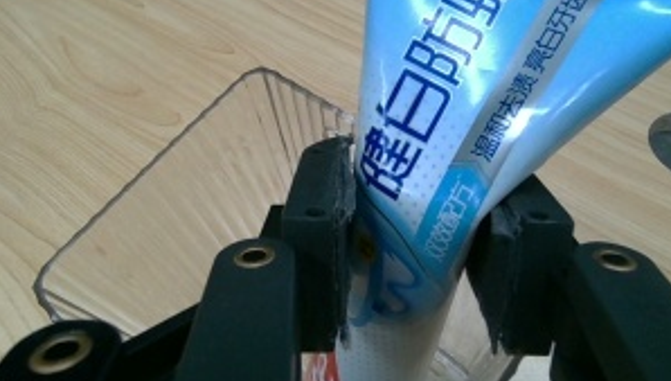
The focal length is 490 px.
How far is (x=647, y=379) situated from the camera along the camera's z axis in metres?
0.05

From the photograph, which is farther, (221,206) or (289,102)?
(221,206)

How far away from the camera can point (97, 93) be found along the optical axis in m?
0.33

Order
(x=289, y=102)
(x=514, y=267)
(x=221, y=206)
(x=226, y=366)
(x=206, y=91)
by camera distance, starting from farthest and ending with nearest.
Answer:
(x=206, y=91), (x=221, y=206), (x=289, y=102), (x=514, y=267), (x=226, y=366)

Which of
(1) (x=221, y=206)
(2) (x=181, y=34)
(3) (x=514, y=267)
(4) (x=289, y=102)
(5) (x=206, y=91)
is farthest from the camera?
(2) (x=181, y=34)

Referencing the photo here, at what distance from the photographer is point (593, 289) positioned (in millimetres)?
64

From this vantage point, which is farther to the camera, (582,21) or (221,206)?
(221,206)

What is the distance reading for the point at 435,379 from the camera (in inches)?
8.20

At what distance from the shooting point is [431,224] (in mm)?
83

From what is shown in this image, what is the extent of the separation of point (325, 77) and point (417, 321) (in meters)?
0.24

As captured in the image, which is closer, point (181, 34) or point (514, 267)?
point (514, 267)

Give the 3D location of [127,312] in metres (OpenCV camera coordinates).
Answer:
(-0.067, 0.039, 0.164)

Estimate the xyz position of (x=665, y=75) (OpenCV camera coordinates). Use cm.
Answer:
(20.1, -7.0, 28.1)

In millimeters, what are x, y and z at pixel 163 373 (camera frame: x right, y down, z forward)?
(-23, 24, 68)

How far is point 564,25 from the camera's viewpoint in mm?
67

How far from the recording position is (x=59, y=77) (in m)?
0.34

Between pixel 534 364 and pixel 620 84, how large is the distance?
0.17 meters

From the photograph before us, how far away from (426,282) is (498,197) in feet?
0.07

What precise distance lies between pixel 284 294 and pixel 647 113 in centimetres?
28.0

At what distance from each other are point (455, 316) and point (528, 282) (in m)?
0.15

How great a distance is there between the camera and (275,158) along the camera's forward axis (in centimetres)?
18.3

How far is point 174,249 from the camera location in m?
0.17

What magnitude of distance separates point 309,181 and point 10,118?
316mm
